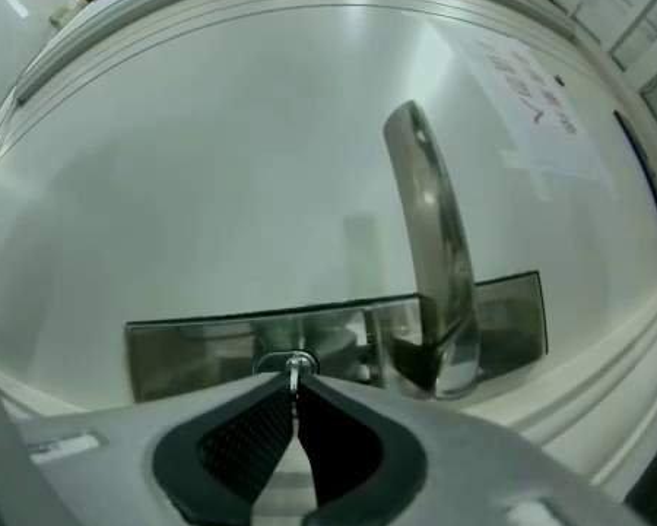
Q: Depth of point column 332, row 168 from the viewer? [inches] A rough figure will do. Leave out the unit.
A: 6
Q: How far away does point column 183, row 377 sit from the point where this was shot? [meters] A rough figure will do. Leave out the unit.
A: 0.12
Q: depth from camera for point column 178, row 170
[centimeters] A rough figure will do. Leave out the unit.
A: 15
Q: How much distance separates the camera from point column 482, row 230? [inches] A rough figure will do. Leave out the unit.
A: 6
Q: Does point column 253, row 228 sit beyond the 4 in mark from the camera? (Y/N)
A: Y
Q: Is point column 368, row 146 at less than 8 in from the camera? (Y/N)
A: Y
